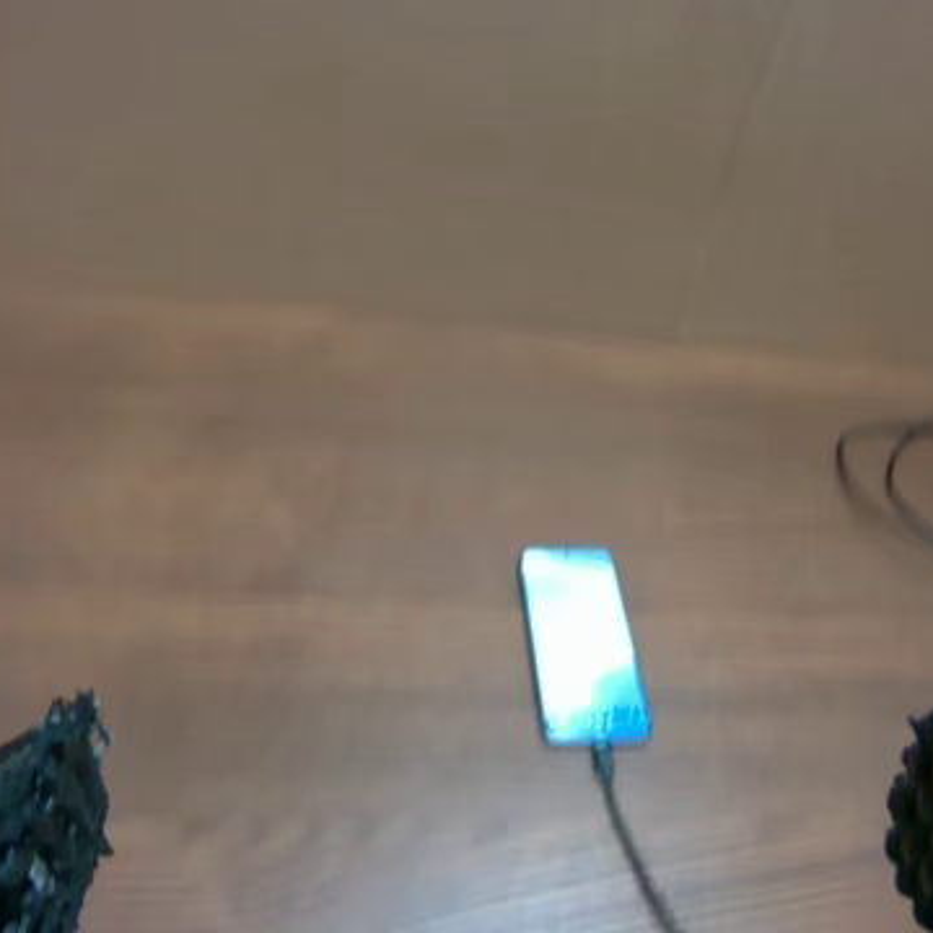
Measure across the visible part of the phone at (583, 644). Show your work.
Actual size ≈ 7.6 cm
Edge pixels: (532, 654), (632, 636)
Size in pixels = √((632 - 532)² + (654 - 636)²) = 102 px
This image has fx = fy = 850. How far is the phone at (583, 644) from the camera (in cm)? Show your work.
Depth = focal length × actual size / size in pixels = 850 × 7.6 / 102 = 63.3 cm
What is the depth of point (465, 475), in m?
0.722
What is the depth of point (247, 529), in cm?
64.2
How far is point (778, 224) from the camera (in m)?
0.850
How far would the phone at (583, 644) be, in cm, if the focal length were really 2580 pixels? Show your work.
Depth = focal length × actual size / size in pixels = 2580 × 7.6 / 102 = 192.2 cm
